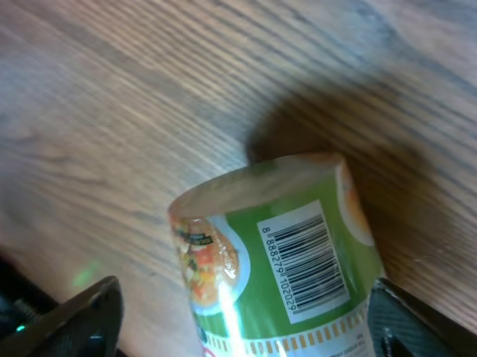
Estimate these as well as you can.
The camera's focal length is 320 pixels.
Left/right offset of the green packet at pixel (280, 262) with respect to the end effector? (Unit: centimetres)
1.2 centimetres right
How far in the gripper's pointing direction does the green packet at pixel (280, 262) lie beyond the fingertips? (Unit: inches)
0.3 inches
